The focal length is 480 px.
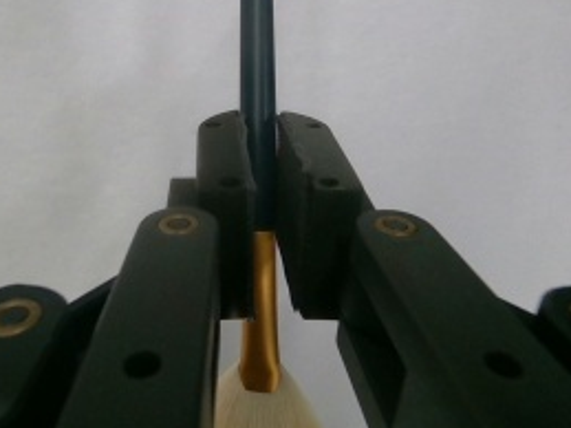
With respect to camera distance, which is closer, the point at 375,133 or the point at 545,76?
the point at 375,133

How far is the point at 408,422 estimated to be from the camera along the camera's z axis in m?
0.066

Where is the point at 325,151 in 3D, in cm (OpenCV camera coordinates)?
(0.8, -1.3, 9.9)

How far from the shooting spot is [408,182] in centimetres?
17.9

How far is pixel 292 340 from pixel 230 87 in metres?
0.089

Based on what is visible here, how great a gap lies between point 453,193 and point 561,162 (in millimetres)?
48

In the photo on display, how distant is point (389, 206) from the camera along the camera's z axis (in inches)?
6.90

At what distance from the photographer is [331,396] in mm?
162

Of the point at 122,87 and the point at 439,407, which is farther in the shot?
the point at 122,87

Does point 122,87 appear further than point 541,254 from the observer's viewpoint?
No

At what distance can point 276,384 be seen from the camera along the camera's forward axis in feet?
0.320

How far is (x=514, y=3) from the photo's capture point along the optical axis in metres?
0.200

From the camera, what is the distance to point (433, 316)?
0.064 m

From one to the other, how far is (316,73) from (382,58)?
0.088ft

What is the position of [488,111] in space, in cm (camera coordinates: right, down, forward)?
(7.6, -3.9, 19.0)

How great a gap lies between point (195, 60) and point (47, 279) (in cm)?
8.9

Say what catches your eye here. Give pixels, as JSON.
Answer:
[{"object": "brush", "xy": [259, 100]}]

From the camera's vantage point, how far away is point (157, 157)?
158mm
